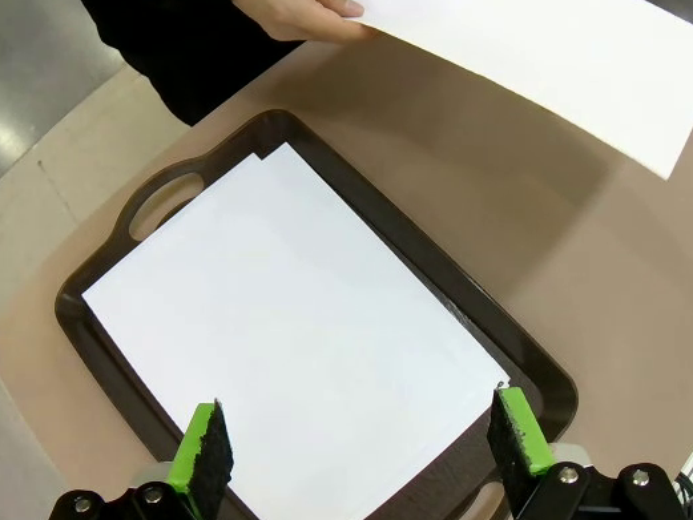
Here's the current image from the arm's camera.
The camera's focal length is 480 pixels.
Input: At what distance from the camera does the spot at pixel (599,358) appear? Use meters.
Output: About 0.400 metres
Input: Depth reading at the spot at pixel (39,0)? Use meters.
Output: About 1.714 metres
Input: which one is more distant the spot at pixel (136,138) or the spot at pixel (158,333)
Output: The spot at pixel (136,138)
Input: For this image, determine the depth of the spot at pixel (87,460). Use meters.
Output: About 0.361 metres
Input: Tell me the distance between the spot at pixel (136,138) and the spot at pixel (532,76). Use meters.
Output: About 1.496 metres
